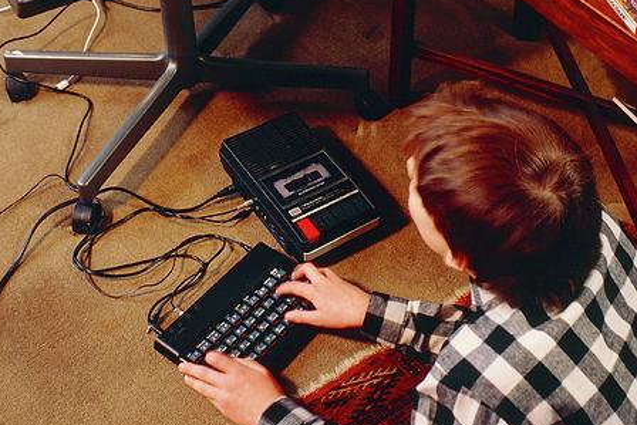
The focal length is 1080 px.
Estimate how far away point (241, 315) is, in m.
1.68
